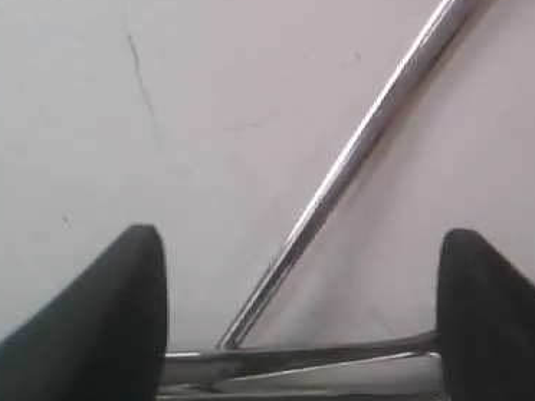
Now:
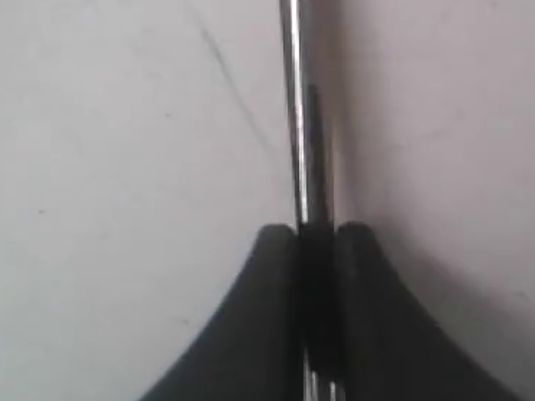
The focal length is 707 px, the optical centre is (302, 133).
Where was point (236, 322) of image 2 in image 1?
on the gripper
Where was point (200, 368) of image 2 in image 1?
on the gripper
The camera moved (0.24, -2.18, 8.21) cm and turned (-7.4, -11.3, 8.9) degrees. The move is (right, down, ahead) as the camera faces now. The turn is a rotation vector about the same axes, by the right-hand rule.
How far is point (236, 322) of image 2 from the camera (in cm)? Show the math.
Same point in image 1: it moves with the camera, so can't triangulate
Depth: about 9.8 cm
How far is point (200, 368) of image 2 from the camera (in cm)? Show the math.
Same point in image 1: it moves with the camera, so can't triangulate
Depth: about 8.7 cm
